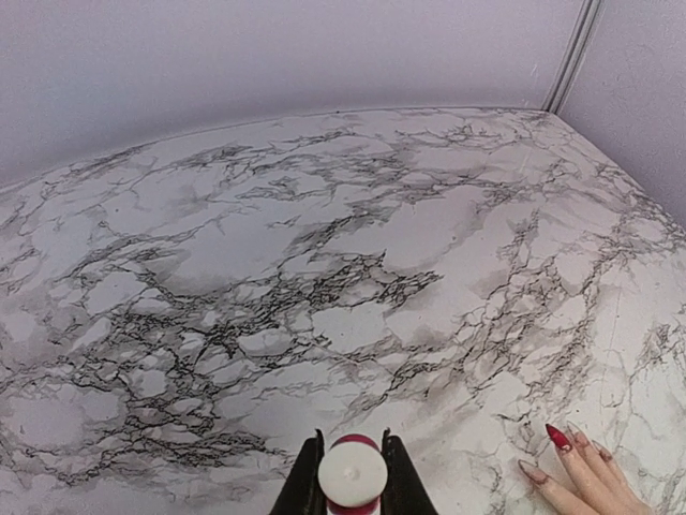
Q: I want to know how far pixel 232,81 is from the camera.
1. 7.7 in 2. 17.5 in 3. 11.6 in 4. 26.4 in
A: 2
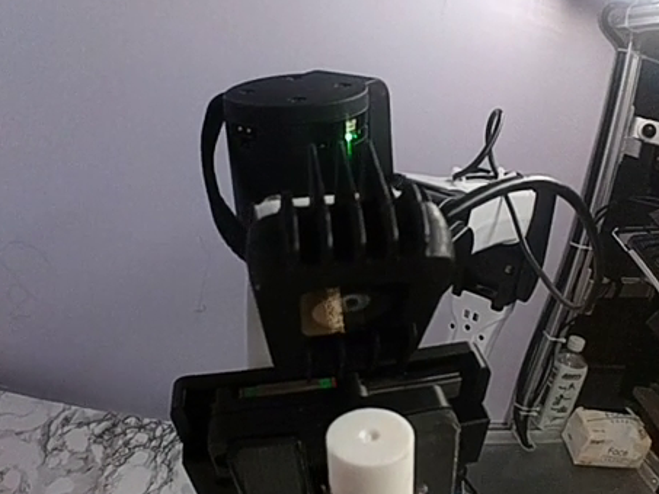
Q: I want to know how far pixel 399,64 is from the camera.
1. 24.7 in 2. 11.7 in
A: 1
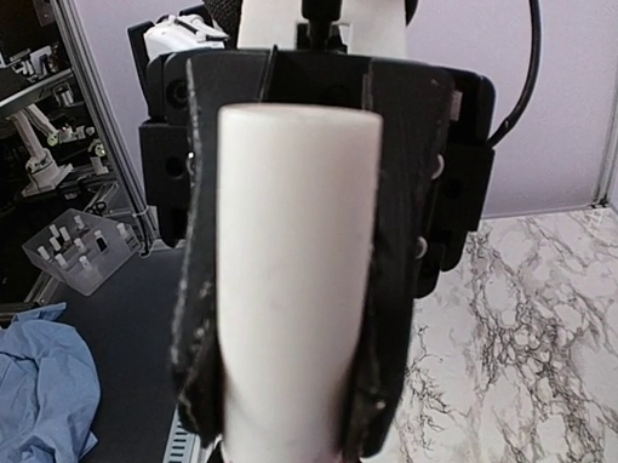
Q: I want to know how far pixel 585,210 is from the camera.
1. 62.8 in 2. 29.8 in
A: 2
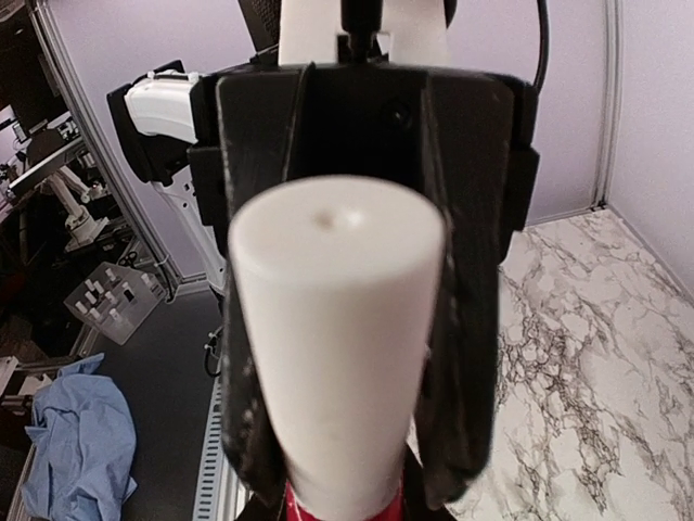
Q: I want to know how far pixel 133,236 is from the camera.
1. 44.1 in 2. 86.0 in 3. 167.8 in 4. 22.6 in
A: 1
